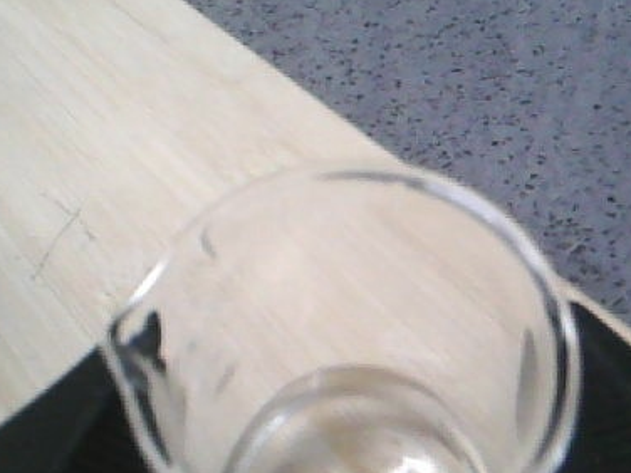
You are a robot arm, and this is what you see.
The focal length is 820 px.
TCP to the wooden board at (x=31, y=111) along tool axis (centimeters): 10.5
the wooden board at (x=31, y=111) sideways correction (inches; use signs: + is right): -3.3
